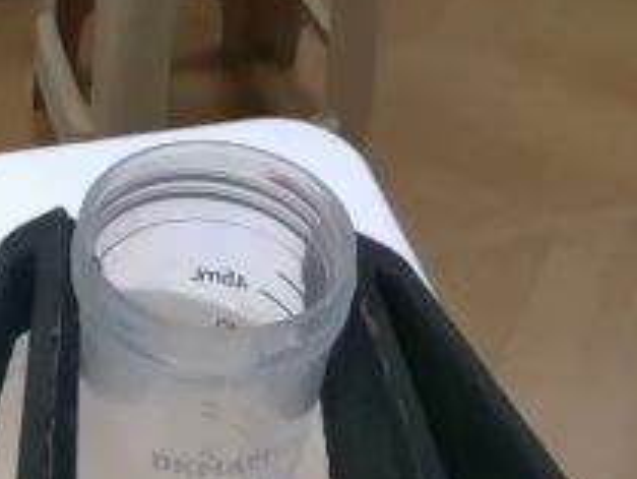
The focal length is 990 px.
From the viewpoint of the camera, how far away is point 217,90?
143.7 centimetres

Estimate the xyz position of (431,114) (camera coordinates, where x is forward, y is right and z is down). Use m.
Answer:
(1.490, 0.152, -0.176)

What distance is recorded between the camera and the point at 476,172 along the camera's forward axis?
142.4cm

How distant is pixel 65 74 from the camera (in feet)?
3.906

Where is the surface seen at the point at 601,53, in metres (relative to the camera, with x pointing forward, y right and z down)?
(1.638, 0.417, -0.279)

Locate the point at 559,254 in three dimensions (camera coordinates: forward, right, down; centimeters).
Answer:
(134.3, 29.6, 2.2)

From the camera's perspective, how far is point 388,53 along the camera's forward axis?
1.569 m

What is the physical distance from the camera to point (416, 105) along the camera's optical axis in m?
1.500

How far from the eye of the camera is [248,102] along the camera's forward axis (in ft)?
4.694

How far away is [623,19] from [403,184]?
1.794 feet

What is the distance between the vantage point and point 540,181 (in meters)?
1.428

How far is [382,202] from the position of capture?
0.320 meters

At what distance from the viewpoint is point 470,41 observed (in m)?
1.617
